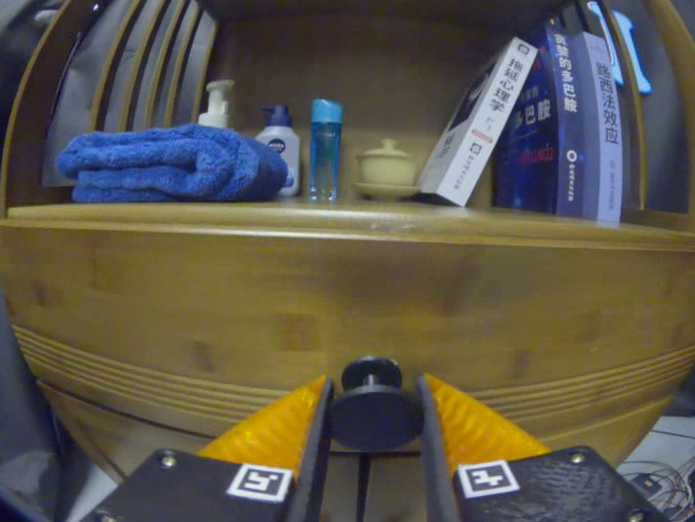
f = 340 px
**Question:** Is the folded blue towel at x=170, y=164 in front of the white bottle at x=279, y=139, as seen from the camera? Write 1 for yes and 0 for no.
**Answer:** 1

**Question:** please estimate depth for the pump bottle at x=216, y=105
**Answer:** 39.8 centimetres

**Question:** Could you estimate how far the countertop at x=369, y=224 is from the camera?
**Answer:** 14.6 centimetres

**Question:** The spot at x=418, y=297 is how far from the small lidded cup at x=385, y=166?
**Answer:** 27.6 centimetres

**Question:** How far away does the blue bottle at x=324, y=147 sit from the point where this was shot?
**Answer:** 40.5 centimetres

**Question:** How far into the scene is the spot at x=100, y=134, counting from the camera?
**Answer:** 20.5 centimetres

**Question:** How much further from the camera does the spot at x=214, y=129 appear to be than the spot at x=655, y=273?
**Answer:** 6.8 centimetres

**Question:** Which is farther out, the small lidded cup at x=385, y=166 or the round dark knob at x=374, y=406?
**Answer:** The small lidded cup

